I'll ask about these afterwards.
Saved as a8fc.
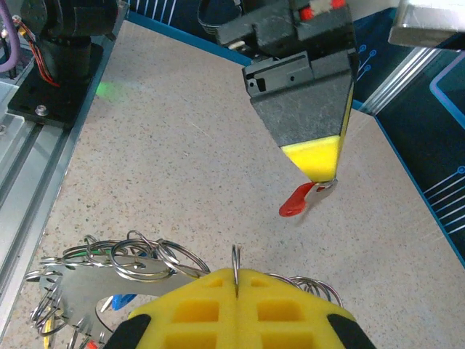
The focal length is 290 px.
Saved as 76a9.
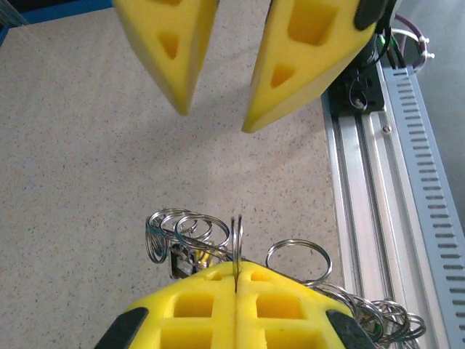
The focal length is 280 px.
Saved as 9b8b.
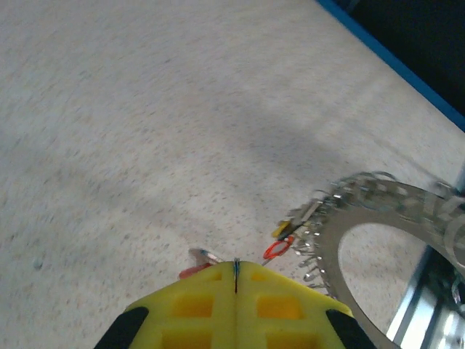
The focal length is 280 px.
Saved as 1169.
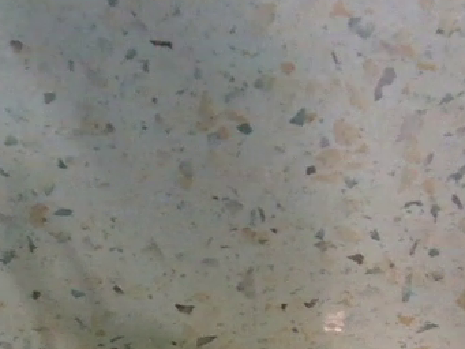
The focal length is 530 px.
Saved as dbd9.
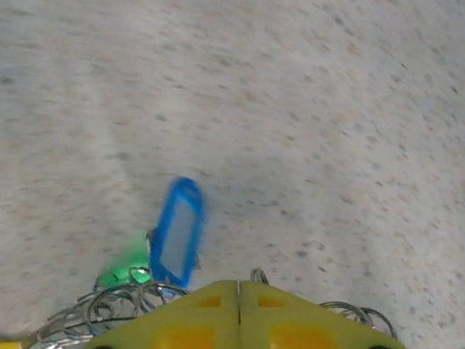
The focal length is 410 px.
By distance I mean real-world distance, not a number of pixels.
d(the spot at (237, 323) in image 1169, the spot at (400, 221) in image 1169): 33 mm
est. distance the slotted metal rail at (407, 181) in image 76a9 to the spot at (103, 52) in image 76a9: 583 mm
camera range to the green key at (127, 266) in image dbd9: 200 mm
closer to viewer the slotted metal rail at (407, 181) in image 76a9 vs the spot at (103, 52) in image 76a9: the slotted metal rail at (407, 181) in image 76a9
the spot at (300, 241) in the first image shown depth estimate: 409 mm
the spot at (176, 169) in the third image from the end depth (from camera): 314 mm
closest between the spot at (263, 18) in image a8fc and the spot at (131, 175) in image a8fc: the spot at (263, 18) in image a8fc
